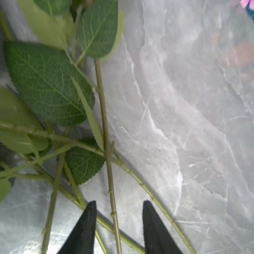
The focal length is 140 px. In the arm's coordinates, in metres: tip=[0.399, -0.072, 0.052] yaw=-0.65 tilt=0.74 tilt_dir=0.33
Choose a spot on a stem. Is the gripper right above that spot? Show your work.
Stem: pixel (109, 175)
Spot straight below the gripper: (104, 192)
Offset right in the image ≈ 0.001 m
Offset up in the image ≈ 0.015 m
Image right, in the arm's axes = (cos(yaw), sin(yaw)) = (cos(-0.65), sin(-0.65)) = (0.796, -0.605)
Image up, in the arm's axes = (-sin(yaw), cos(yaw)) = (0.605, 0.796)
Move = offset right · image right + offset up · image up = 0.001 · (0.796, -0.605) + 0.015 · (0.605, 0.796) = (0.010, 0.011) m
Target = tip + move = (0.399, -0.072) + (0.010, 0.011) = (0.409, -0.061) m
Length of the move = √(0.010² + 0.011²) = 0.015 m
Lined up (within 0.02 m)? 0.015 < 0.02, so yes
